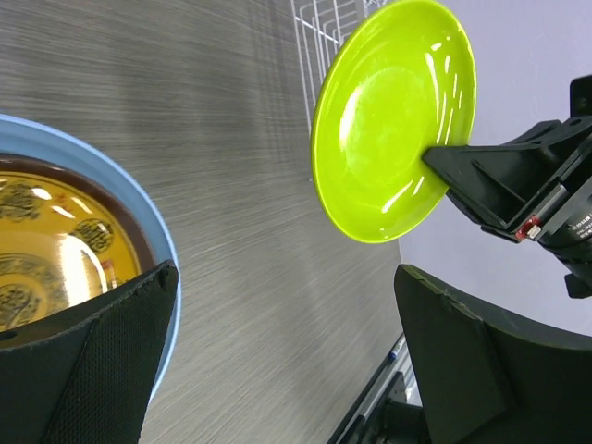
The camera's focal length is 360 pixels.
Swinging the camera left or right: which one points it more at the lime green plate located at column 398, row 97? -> right
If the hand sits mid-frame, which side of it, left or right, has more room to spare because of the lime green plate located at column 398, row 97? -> left
